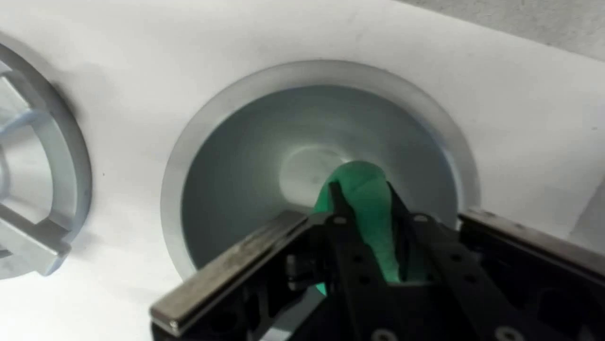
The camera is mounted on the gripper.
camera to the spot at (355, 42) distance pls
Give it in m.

~0.167 m

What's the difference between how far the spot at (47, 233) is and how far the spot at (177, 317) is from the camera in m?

~0.092 m

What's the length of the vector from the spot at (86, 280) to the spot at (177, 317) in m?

~0.175 m

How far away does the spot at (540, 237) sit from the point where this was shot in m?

~0.116 m

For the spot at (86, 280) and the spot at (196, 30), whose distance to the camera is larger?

the spot at (86, 280)

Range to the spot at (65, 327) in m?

~0.231 m

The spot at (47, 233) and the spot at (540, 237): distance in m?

~0.216 m

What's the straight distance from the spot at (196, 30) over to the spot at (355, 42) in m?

~0.077 m

